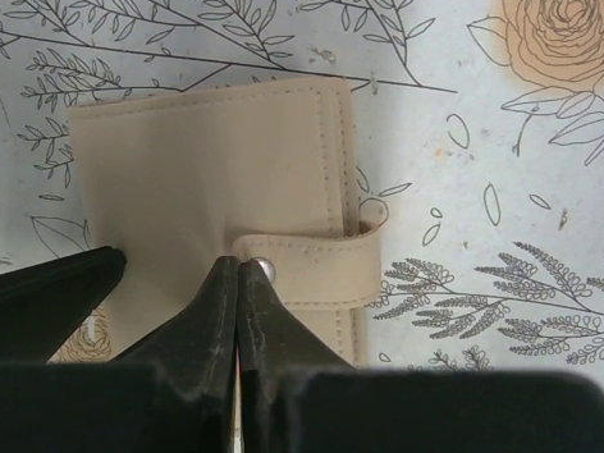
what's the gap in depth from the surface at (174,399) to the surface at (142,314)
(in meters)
0.130 metres
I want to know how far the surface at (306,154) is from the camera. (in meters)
0.156 metres
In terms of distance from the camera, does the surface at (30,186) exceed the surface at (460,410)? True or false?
True
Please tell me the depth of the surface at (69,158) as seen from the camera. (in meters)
0.161 metres
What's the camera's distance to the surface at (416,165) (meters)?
0.166 metres
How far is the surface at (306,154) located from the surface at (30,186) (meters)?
0.086 metres
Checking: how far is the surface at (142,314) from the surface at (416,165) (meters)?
0.095 metres
